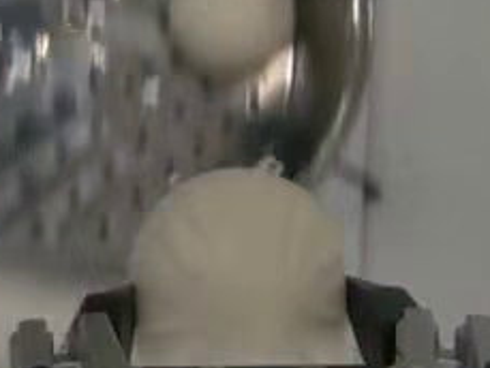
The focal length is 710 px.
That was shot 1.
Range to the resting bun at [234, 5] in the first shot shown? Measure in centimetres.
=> 38.4cm
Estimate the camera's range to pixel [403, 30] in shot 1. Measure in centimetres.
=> 64.8cm
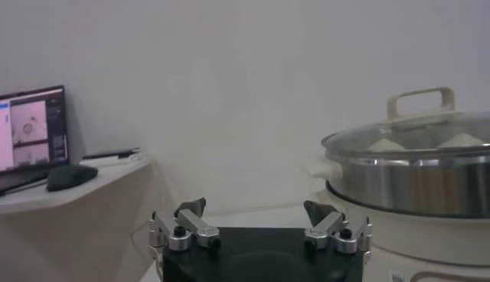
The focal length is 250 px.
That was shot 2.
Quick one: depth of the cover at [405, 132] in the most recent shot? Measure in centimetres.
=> 47.1cm
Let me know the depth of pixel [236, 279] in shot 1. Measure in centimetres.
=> 21.9cm
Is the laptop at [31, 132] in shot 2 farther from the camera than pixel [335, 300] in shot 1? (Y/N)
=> Y
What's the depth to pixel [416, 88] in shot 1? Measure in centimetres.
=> 62.2cm
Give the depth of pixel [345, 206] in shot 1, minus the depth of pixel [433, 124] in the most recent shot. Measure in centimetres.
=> 17.3cm
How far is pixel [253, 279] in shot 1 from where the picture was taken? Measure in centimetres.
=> 21.9cm
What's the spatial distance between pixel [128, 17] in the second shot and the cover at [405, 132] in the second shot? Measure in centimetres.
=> 75.9cm
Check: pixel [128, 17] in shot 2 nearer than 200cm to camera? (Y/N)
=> Y
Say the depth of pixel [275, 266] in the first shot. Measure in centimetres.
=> 22.2cm
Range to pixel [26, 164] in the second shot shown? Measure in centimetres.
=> 75.3cm
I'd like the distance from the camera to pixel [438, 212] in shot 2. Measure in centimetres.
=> 26.3cm
